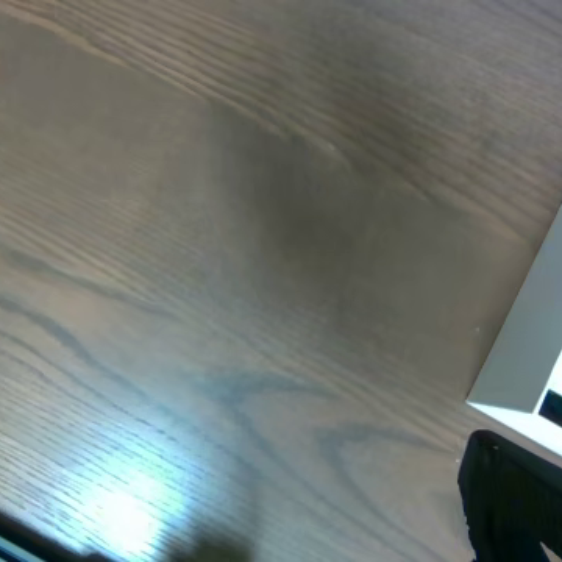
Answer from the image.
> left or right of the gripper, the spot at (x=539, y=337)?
right
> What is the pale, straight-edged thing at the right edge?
A white box-like object
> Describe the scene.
The view looks down on a brown wood-grain surface that is mostly bare, with a bright glare at the lower left. A white, box-like object is partly in view at the right edge, with a black part just below it. Another dark edge shows in the bottom left corner.
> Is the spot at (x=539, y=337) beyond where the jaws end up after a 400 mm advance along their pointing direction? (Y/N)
N
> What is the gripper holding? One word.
Nothing
